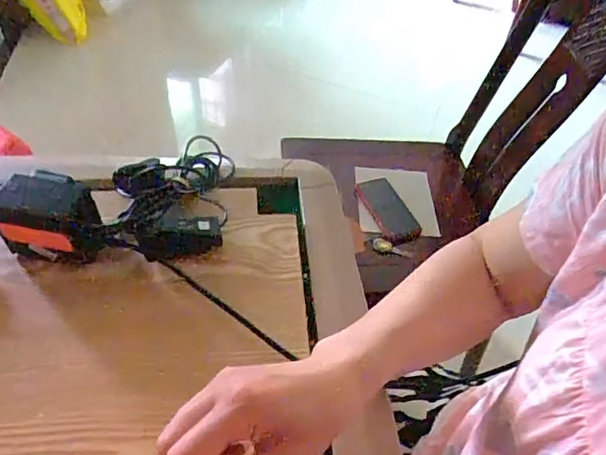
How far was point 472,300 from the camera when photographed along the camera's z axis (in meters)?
0.403

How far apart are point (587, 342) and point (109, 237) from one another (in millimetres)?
412

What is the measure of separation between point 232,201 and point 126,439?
0.844 ft

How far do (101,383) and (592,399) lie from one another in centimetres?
37.8

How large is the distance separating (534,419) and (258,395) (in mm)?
182

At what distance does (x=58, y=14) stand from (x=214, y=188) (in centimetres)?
197.4

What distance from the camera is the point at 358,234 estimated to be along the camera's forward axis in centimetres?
101.1

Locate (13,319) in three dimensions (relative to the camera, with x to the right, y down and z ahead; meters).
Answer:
(-0.263, 0.084, 0.488)

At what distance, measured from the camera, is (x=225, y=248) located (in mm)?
535

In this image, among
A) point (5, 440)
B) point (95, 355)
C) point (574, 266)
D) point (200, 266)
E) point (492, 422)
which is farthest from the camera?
point (200, 266)

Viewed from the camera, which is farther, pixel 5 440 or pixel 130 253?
pixel 130 253

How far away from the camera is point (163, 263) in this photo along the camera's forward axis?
514 millimetres

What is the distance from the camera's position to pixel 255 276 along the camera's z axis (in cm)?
52.8

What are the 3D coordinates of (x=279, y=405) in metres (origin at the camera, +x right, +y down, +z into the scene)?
(-0.013, 0.099, 0.288)

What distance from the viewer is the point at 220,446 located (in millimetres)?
271

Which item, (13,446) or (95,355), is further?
(95,355)

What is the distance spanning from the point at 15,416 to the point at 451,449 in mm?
371

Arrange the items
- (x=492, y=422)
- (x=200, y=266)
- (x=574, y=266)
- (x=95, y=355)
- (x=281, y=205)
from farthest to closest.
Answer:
(x=281, y=205)
(x=200, y=266)
(x=95, y=355)
(x=492, y=422)
(x=574, y=266)

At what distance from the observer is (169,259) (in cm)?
51.5

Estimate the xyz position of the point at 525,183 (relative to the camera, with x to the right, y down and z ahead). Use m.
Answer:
(0.436, -0.086, 0.987)

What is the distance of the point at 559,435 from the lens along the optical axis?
304mm

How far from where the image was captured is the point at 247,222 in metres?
0.559

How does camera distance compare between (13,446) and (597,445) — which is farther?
(13,446)
